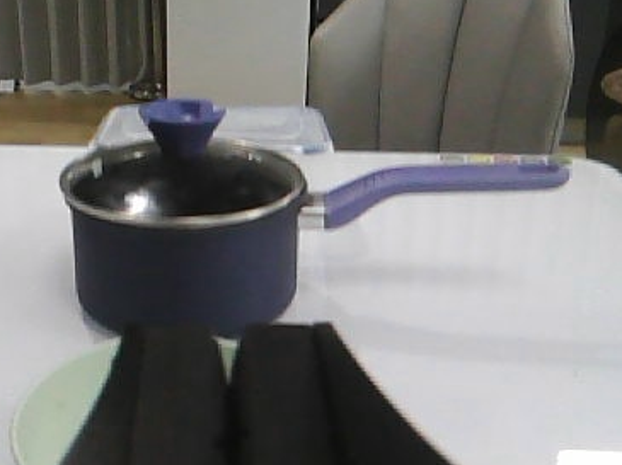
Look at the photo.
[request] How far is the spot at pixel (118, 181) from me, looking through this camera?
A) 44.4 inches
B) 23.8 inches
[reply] B) 23.8 inches
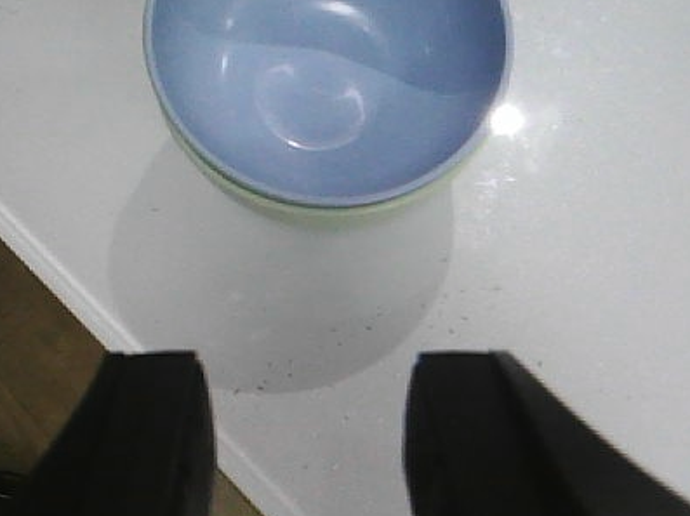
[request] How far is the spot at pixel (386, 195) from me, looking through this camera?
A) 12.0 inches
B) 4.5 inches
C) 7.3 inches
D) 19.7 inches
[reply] A) 12.0 inches
